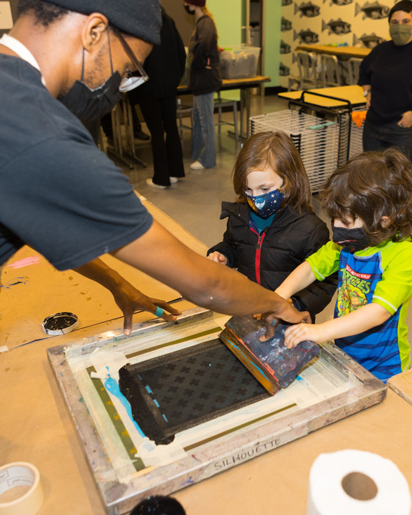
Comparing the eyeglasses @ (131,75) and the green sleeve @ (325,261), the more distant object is the green sleeve.
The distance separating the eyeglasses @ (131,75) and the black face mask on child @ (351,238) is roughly 0.64 m.
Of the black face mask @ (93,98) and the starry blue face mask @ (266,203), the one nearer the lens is the black face mask.
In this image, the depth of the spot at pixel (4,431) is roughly 1.53 m.
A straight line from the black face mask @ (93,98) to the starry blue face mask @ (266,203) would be 0.69 m long.
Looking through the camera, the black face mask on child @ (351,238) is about 1.73 m away.
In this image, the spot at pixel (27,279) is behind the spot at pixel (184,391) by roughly 0.62 m.
